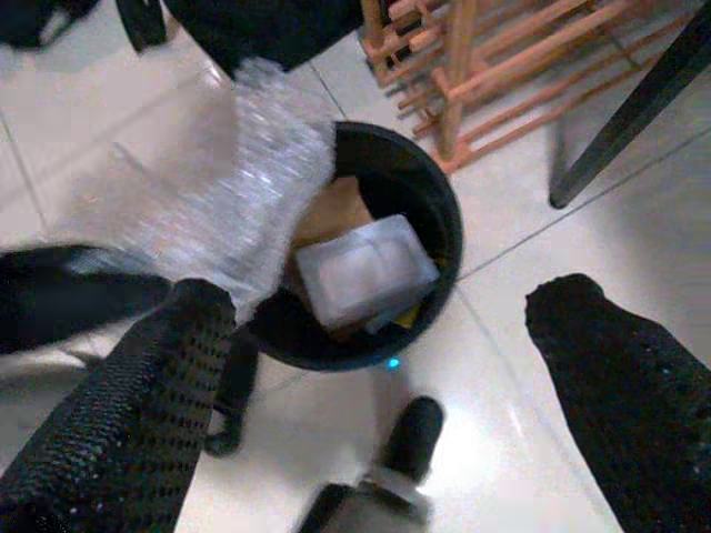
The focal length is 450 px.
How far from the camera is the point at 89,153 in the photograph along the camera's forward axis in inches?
30.47

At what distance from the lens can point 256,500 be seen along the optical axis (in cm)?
61.1

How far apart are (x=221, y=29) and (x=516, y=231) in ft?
1.605

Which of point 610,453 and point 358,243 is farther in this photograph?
point 358,243

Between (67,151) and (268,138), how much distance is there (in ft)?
2.400

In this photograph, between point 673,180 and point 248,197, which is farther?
point 673,180

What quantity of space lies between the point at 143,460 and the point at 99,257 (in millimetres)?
151

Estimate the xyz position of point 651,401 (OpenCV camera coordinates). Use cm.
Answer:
(4.2, 2.0, 6.3)

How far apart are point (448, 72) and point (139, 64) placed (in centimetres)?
63.1

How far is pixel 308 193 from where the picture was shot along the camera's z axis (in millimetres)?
245

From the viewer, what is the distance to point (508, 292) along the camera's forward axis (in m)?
0.616

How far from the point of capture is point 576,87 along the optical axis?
62.6 centimetres

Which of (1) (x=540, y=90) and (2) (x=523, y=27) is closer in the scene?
(2) (x=523, y=27)

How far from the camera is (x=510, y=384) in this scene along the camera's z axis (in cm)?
59.2

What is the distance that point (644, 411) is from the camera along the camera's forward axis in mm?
64

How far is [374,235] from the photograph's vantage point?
53.6 centimetres

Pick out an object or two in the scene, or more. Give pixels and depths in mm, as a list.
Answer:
- white packet (362, 267): 514 mm

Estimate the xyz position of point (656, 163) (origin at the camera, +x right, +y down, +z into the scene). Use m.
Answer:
(0.412, -0.134, 0.610)
